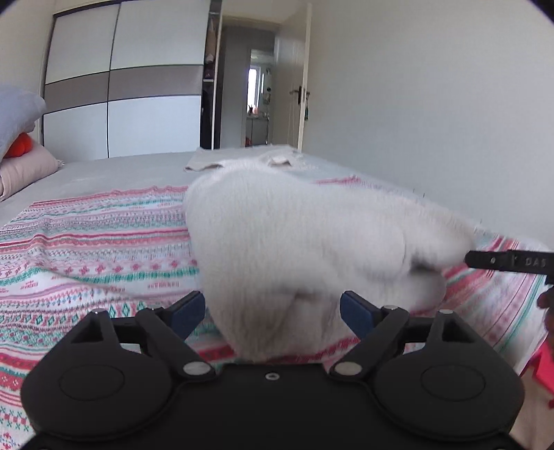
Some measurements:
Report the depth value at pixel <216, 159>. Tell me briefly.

It's about 109.2 cm away.

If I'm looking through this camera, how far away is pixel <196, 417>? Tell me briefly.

The camera is 4.3 cm from pixel <196, 417>.

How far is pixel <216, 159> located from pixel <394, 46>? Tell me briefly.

Straight line: 137.9 cm.

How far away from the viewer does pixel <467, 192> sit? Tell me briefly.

Somewhere near 104.6 cm.

